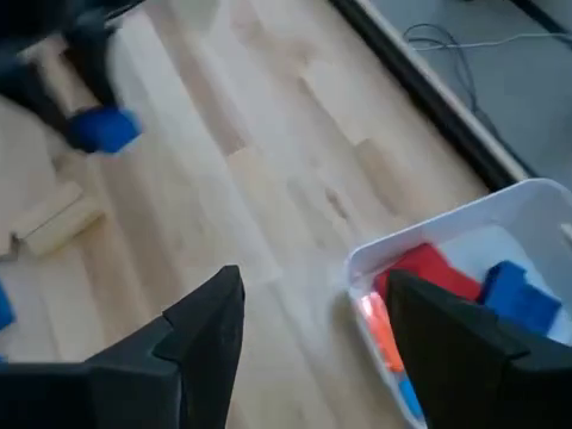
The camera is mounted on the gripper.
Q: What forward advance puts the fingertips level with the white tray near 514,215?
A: 23.6 centimeters
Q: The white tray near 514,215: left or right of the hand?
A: right
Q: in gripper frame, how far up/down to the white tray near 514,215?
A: down 6.7 centimeters
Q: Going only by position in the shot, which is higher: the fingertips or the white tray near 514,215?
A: the white tray near 514,215
